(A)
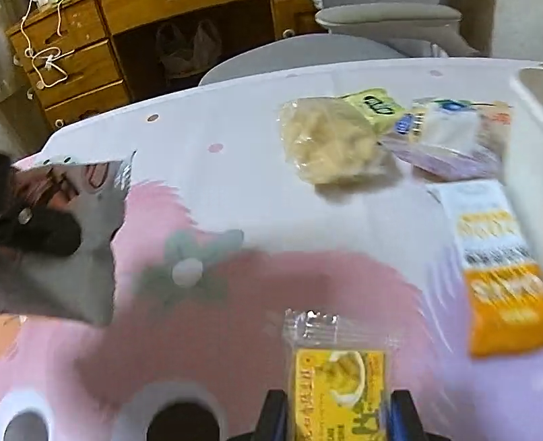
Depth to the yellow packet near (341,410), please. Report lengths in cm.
About 10.0cm.
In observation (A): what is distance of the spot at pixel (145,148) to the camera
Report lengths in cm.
I'd estimate 37.4cm.
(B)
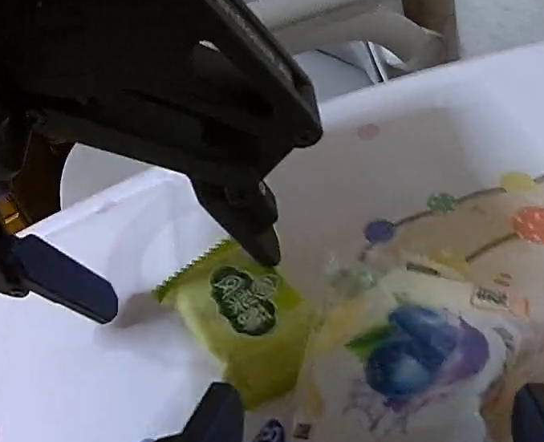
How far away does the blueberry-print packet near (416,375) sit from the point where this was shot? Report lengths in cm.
I'd say 9.5cm.
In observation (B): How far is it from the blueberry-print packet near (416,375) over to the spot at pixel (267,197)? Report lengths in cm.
Just about 7.6cm.
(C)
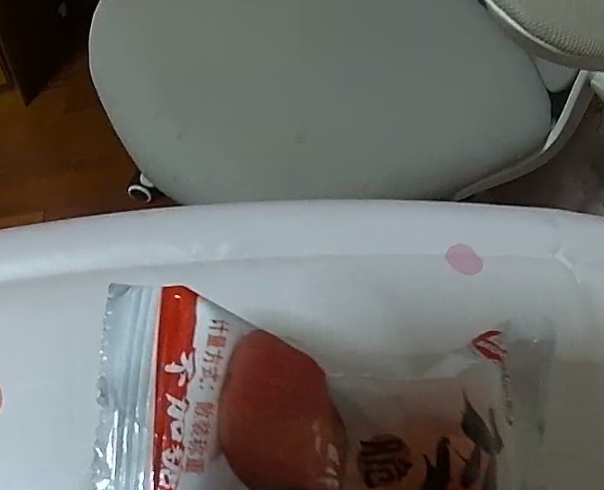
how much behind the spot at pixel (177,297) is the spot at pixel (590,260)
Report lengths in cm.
Something like 7.1cm.
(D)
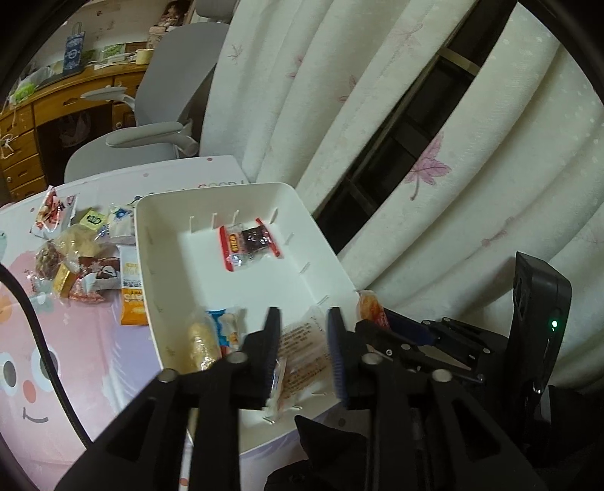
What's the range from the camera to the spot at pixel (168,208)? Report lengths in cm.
The depth is 28.6cm.
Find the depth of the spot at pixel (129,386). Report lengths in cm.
18.9cm.
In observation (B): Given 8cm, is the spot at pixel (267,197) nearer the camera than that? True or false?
False
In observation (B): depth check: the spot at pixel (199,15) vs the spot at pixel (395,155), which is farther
The spot at pixel (395,155) is the more distant one.
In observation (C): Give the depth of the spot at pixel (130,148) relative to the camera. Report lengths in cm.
Its depth is about 43.5cm.
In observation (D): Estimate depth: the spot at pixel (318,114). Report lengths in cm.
It's roughly 30.2cm from the lens.
